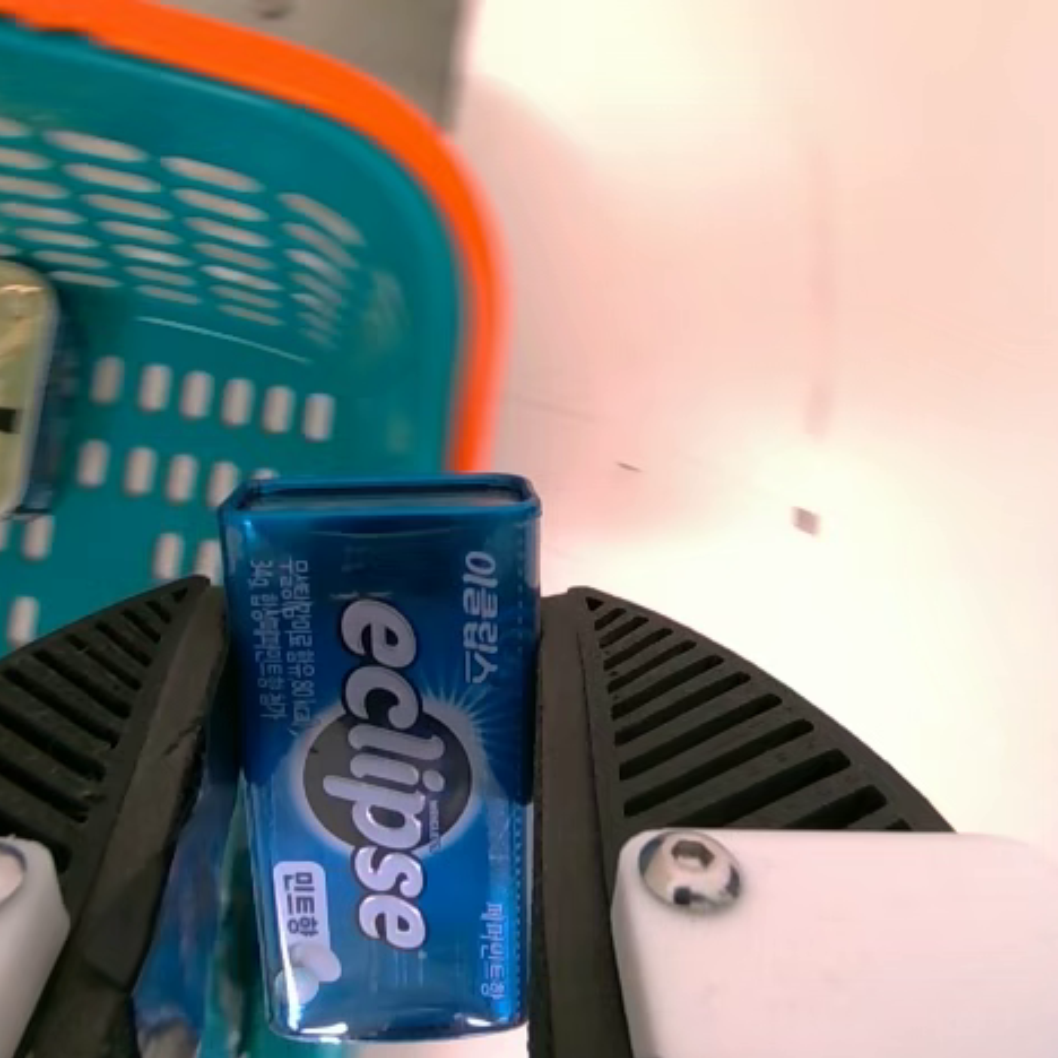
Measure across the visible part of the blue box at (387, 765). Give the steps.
Actual size: about 7.8 cm
Edge pixels: (378, 480), (397, 1038)
Size in the image = sqrt((397 - 378)^2 + (1038 - 480)^2) = 558 px
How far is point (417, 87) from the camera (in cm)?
28.6
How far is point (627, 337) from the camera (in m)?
0.265
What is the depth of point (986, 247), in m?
0.276
